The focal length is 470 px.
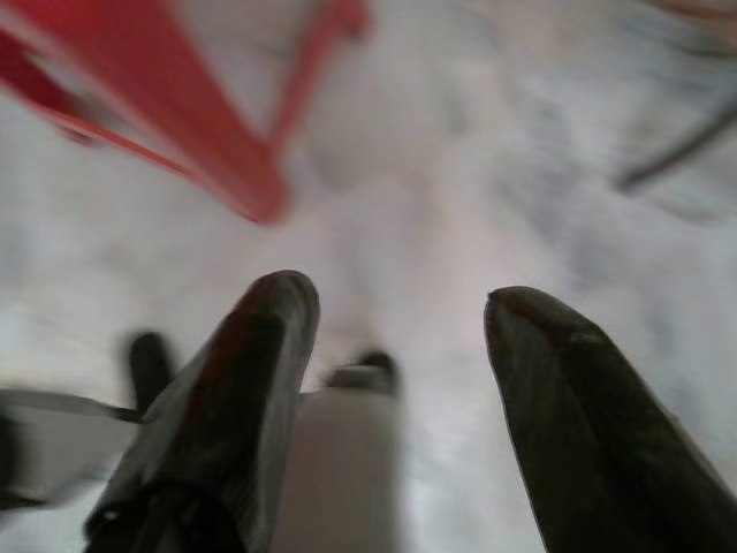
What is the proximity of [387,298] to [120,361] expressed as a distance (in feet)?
1.207

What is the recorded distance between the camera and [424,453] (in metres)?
0.622

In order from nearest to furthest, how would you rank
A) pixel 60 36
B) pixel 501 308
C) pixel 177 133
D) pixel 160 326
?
pixel 501 308, pixel 60 36, pixel 177 133, pixel 160 326

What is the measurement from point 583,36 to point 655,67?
0.456 ft

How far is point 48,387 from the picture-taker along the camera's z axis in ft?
2.036

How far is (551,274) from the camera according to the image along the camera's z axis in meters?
0.621

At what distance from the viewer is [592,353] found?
0.217ft

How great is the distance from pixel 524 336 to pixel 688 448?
2.8 cm

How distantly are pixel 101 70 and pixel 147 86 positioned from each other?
3.3 centimetres

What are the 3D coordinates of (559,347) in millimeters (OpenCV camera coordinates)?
(29, 11, 69)

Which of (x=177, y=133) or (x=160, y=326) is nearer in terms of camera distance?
(x=177, y=133)

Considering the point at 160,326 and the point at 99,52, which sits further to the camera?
the point at 160,326

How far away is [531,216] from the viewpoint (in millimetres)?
626

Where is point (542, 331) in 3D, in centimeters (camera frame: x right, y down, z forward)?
(2.9, 0.9, 7.4)

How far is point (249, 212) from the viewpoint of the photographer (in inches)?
23.07

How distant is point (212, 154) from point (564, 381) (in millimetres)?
397

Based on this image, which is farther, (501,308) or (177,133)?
(177,133)

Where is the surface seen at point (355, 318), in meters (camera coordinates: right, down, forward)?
(-0.013, 0.063, 0.628)

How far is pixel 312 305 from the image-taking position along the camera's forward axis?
0.321 ft

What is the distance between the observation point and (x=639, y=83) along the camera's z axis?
0.761m

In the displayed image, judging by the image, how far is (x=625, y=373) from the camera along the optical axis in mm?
63

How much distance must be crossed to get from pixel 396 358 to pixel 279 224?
24.4 cm

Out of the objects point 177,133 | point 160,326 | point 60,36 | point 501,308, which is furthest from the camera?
point 160,326
